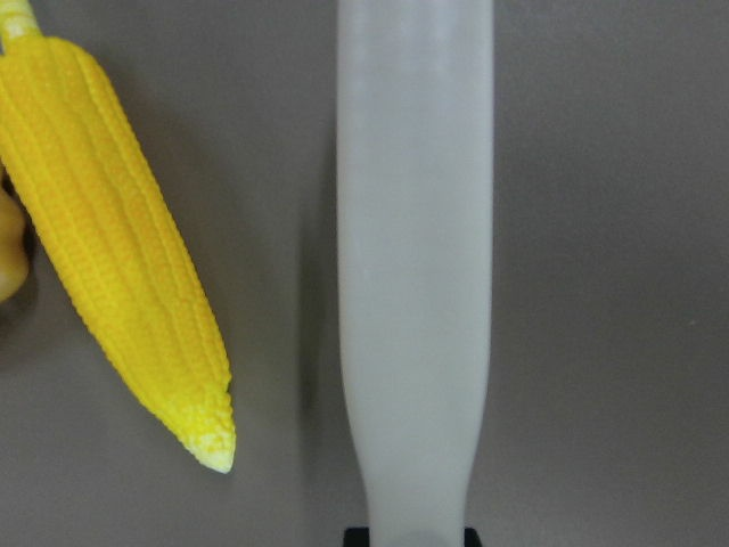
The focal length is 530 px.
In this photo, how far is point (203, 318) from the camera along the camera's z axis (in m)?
0.203

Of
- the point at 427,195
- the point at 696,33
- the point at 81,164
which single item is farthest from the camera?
the point at 696,33

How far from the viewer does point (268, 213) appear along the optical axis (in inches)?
8.73

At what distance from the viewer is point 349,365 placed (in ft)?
0.402

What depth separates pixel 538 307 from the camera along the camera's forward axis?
0.220 metres

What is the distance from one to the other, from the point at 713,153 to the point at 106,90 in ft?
0.783

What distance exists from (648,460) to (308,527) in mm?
147

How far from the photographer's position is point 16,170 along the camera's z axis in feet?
0.613

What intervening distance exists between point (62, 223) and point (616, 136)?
0.214m

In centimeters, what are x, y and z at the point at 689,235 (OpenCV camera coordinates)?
(13.2, -1.5, 21.5)

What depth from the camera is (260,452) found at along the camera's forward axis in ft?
0.748

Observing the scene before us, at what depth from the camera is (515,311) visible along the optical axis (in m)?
0.220

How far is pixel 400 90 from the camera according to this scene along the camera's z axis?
11.1 centimetres

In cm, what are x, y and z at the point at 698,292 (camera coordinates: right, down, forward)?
(13.7, 0.8, 21.6)

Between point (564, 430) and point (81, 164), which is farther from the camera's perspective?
point (564, 430)

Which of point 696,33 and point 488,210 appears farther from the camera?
point 696,33

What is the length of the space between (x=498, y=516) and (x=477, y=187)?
16.8cm

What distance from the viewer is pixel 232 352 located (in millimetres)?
226

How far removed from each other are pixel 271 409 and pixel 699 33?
234mm

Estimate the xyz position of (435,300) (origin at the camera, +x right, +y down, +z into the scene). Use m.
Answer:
(0.015, 0.006, 0.115)

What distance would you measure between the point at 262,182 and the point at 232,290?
0.047m

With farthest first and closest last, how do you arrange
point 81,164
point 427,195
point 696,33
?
point 696,33 > point 81,164 > point 427,195
